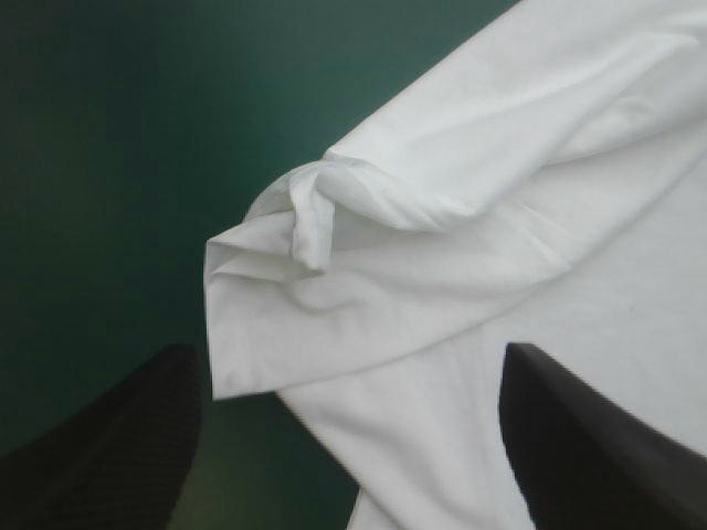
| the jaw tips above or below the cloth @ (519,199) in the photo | below |
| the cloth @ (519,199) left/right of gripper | right |
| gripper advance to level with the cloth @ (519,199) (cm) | 18.3 |
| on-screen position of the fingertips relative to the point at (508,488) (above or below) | above |
